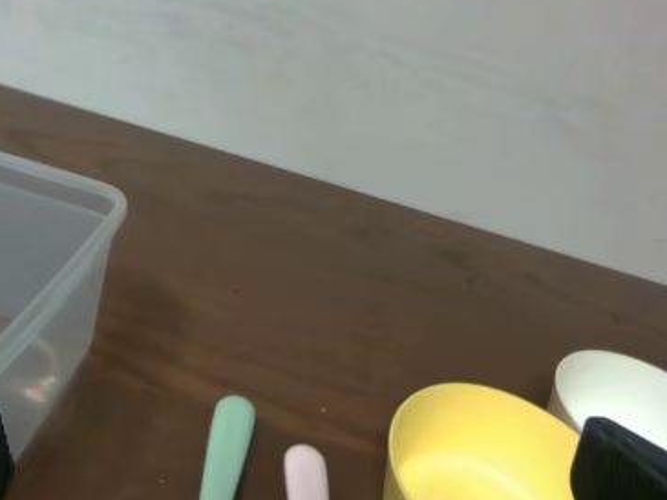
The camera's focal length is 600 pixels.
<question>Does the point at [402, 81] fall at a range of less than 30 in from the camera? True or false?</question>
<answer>true</answer>
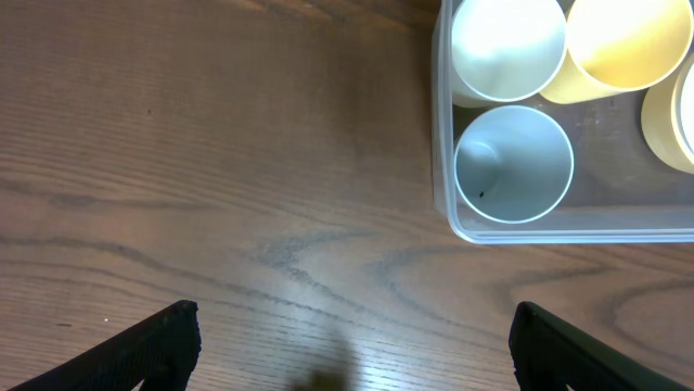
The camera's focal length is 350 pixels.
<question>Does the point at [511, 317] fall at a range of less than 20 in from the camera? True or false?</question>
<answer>true</answer>
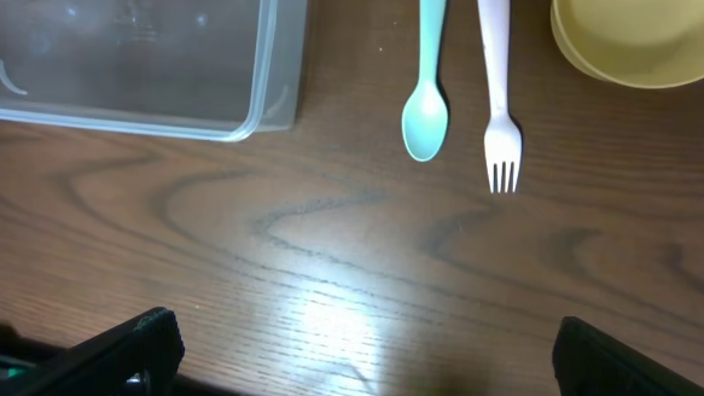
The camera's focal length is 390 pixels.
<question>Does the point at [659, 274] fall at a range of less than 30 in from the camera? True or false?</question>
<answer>true</answer>
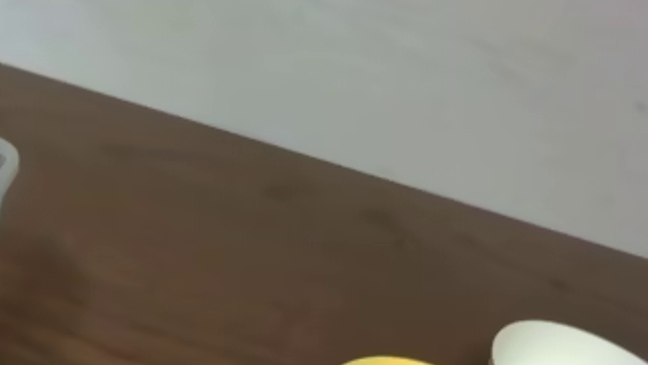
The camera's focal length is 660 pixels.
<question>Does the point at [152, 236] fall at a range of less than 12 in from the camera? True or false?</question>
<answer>false</answer>
